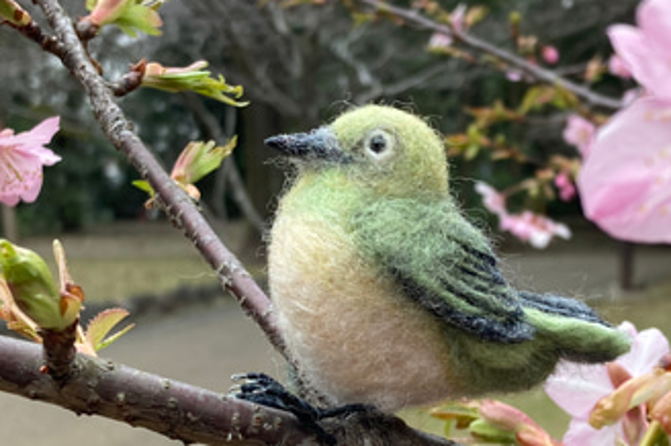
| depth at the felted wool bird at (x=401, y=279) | 6.5 inches |
